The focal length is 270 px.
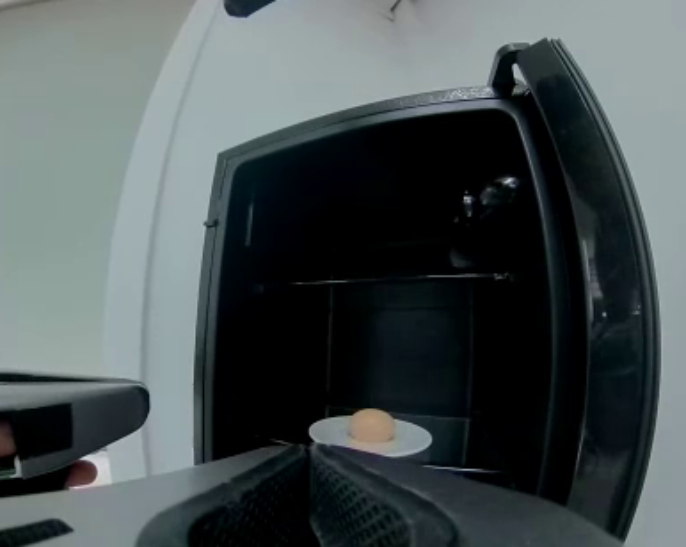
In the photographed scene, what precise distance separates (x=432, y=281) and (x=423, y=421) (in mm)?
266

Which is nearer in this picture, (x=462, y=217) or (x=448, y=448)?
(x=462, y=217)

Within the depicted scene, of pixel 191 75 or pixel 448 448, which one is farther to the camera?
pixel 191 75

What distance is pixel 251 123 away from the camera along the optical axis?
80.4 cm

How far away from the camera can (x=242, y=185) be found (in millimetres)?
326

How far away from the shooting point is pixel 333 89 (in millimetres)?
926

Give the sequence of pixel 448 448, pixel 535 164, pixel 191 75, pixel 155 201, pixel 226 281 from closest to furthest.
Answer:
1. pixel 535 164
2. pixel 226 281
3. pixel 448 448
4. pixel 155 201
5. pixel 191 75

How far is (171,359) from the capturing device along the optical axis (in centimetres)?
54.4

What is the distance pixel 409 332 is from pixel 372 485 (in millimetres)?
456

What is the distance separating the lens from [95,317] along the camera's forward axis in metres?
0.60

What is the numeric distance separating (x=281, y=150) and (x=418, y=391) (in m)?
0.45

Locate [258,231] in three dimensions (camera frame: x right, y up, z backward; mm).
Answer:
(-110, 57, -343)

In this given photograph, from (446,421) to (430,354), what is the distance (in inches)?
5.04

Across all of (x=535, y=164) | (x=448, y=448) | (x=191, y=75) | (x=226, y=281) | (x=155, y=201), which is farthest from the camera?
(x=191, y=75)

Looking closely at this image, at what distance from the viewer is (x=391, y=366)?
0.50 meters

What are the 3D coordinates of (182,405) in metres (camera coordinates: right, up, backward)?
(-0.370, -0.303, -0.504)

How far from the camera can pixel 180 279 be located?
0.60 m

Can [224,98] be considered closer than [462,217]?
No

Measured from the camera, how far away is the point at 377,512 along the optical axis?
0.199 ft

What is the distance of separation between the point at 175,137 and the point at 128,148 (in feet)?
0.98

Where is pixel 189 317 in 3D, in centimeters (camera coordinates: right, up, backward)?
(-37.9, -10.2, -58.9)

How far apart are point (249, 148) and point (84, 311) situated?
74.6cm

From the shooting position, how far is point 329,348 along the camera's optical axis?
54.3cm
